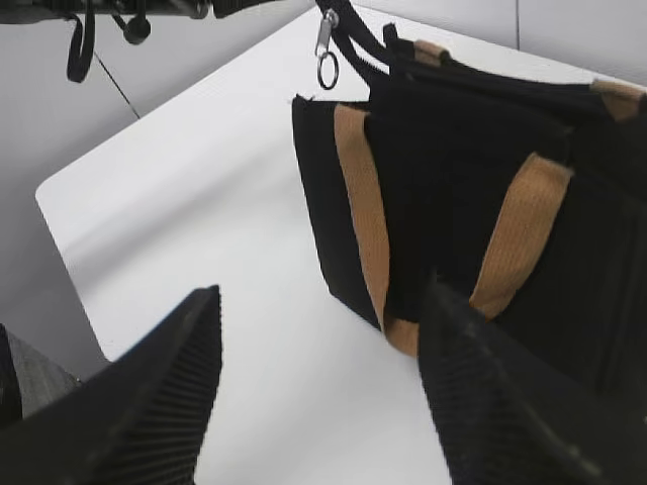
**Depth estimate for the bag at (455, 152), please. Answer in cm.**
27.2 cm

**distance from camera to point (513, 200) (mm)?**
253 mm

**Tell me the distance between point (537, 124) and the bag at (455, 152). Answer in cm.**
4.5 cm

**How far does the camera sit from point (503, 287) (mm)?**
271 mm

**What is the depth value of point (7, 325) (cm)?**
85.7 cm

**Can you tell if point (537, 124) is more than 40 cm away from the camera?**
Nope

